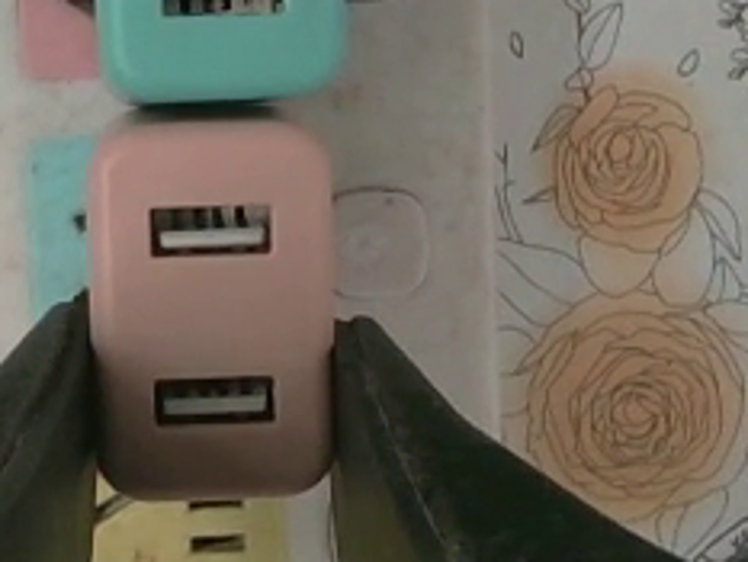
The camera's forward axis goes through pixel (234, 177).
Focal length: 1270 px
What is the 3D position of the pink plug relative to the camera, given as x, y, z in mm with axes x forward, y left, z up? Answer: (132, 2, -12)
